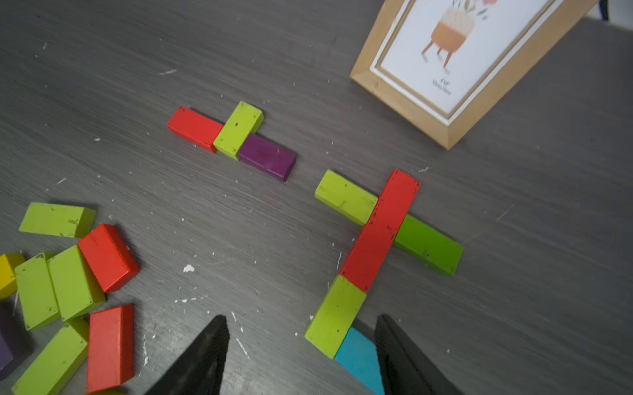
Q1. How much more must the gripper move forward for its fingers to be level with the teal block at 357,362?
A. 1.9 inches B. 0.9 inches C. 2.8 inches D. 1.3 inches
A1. A

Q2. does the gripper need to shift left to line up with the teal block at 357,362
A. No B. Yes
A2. A

